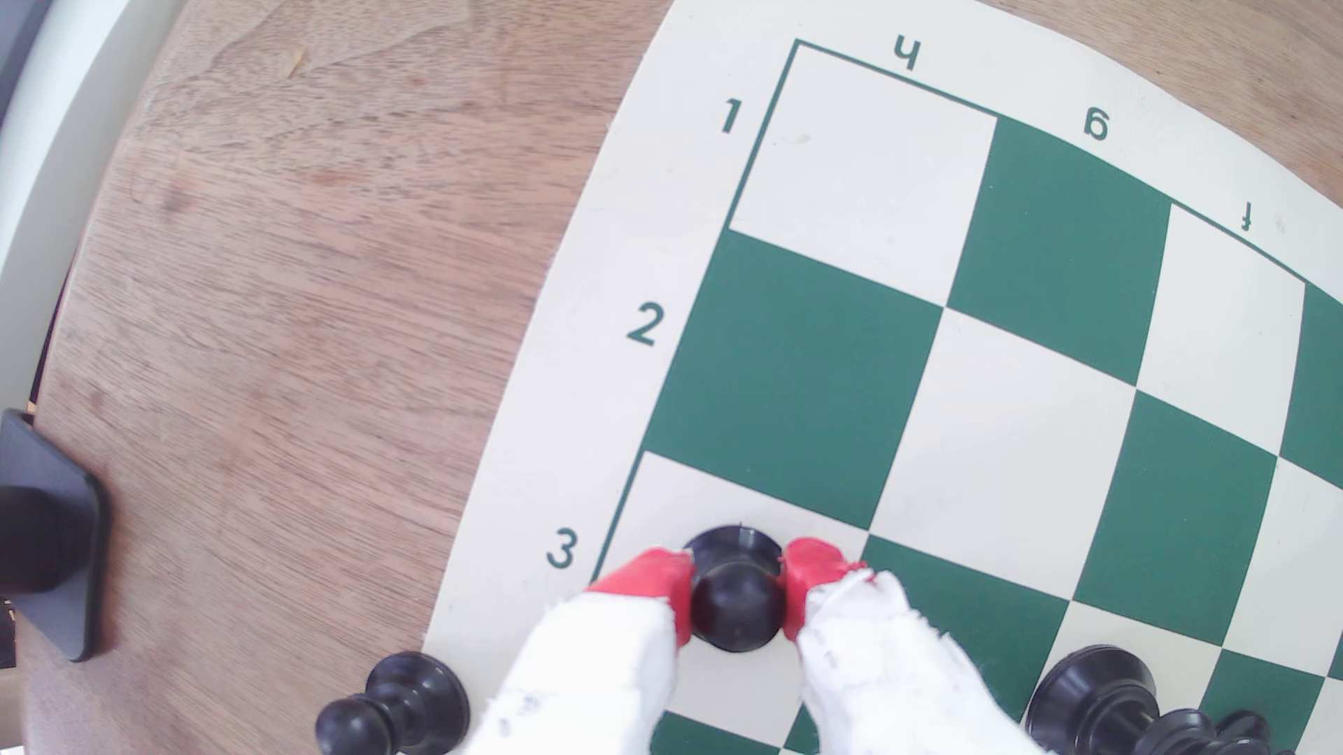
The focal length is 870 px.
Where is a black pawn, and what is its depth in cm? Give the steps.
Position in the image: (738, 591)
Opposite edges: (693, 591), (781, 585)
Size in the image = sqrt((781 - 693)**2 + (591 - 585)**2) = 88 px
Actual size ~ 1.1 cm
Distance from the camera = focal length * actual size / size in the image = 870 * 1.1 / 88 = 10.9 cm
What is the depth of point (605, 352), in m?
0.13
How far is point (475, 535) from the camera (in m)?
0.13
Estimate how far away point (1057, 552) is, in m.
0.13
